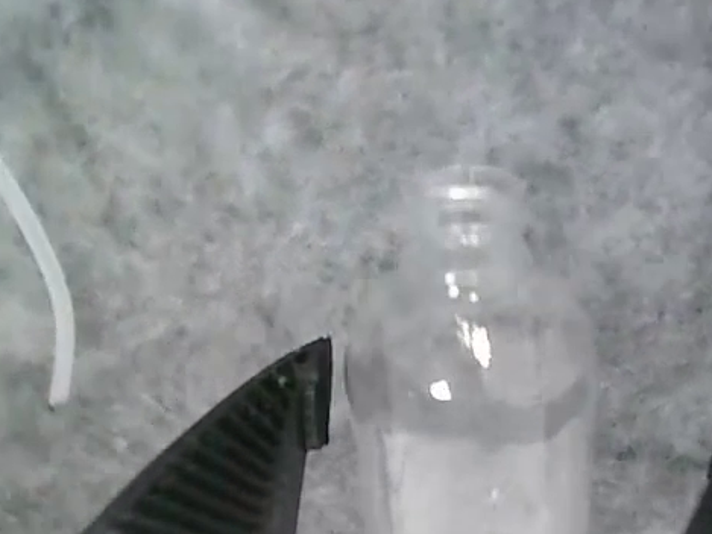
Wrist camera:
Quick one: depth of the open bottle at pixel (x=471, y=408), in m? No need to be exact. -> 0.13 metres, roughly.
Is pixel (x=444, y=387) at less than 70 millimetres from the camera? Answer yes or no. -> No.
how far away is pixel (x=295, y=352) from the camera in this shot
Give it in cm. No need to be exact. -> I'd say 12 centimetres.
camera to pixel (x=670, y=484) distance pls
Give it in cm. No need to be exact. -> 15 centimetres from the camera.
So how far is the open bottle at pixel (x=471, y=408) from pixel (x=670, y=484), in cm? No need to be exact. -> I'd say 6 centimetres.
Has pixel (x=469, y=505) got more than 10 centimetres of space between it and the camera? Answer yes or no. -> Yes.
